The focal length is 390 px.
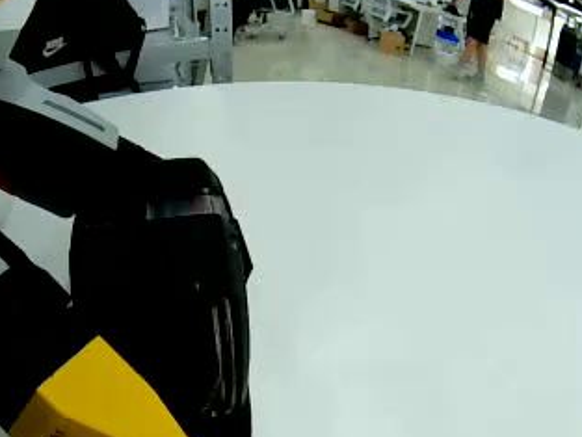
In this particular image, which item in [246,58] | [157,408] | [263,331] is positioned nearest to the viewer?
[157,408]

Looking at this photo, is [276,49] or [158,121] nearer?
[158,121]

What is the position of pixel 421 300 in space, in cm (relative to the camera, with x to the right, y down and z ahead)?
(6.9, 3.9, 19.4)

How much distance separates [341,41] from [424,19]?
3.375 ft

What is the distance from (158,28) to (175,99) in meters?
0.839

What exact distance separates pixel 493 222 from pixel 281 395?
207 millimetres

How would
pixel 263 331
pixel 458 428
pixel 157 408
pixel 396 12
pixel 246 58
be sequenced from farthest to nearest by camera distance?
pixel 396 12 → pixel 246 58 → pixel 263 331 → pixel 458 428 → pixel 157 408

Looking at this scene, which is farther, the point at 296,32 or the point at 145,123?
the point at 296,32

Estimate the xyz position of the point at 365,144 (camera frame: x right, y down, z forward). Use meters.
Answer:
(0.067, -0.066, 0.341)

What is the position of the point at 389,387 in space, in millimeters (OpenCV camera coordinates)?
(45, 68, 153)

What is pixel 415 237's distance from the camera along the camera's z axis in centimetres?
23.7

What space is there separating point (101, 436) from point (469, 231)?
249 millimetres

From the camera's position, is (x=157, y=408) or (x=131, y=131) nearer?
(x=157, y=408)

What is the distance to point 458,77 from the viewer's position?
12.272ft

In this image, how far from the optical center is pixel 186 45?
0.948 metres

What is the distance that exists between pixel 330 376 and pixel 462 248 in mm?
131

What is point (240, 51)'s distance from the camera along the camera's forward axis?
11.025ft

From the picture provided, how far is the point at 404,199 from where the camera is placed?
0.273 meters

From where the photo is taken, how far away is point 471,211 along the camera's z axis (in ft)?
0.893

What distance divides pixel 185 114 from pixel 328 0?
4.901 meters

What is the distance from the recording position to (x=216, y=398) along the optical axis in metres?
0.098

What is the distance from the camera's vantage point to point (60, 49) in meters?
0.839

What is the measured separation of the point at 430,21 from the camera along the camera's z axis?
389.7 centimetres
